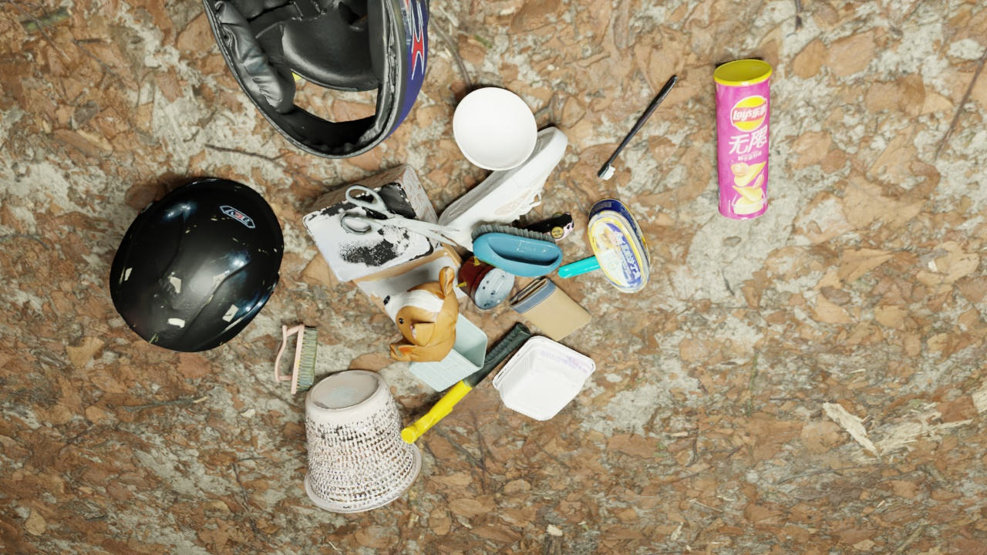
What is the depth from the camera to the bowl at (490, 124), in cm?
98.9
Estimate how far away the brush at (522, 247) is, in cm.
102.3
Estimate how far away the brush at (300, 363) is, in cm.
129.7
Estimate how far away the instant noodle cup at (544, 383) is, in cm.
127.8
